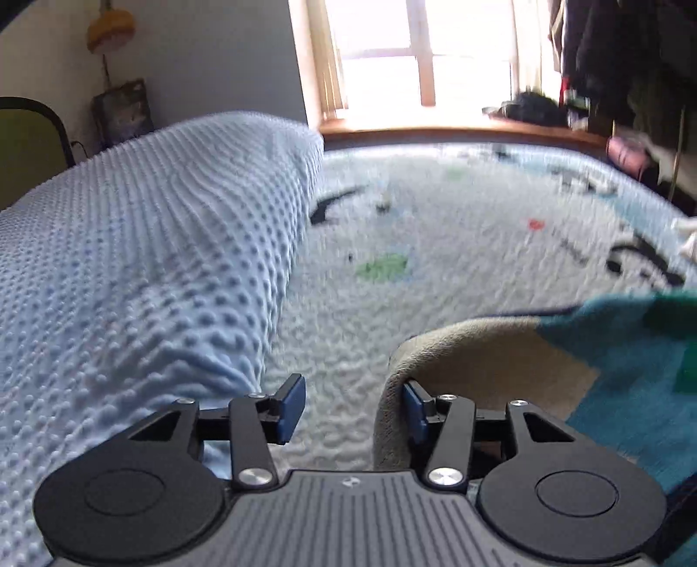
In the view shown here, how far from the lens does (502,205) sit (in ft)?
1.592

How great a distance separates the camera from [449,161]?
694 millimetres

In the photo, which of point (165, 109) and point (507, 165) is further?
point (165, 109)

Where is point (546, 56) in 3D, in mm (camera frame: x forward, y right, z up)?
(1512, 1366, 1752)

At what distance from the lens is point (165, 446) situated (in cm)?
6.4

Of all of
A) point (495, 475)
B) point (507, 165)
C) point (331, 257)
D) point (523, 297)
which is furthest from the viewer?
point (507, 165)

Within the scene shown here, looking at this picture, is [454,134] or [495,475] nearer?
[495,475]

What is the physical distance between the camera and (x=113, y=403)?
0.144 meters

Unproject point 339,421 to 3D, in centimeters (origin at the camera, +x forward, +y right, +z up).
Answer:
(23.3, -1.1, -8.7)

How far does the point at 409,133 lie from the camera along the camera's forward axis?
4.189 feet

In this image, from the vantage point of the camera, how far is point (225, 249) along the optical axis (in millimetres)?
257

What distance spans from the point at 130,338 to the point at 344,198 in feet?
1.477

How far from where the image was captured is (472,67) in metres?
1.700

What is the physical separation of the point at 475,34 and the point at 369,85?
2.823ft

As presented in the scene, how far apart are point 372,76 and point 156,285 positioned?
84.35 inches

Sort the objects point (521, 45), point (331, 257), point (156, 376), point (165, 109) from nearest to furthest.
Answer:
point (156, 376) → point (331, 257) → point (165, 109) → point (521, 45)

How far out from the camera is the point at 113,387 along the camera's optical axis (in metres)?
0.153

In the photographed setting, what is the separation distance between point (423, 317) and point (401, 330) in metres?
0.027

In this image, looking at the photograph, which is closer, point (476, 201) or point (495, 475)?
point (495, 475)

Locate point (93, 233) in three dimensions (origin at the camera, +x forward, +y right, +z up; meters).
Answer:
(0.324, -0.344, 0.092)

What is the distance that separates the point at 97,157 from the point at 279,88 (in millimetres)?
938

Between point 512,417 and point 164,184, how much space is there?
0.502m

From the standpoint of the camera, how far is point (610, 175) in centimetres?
61.8
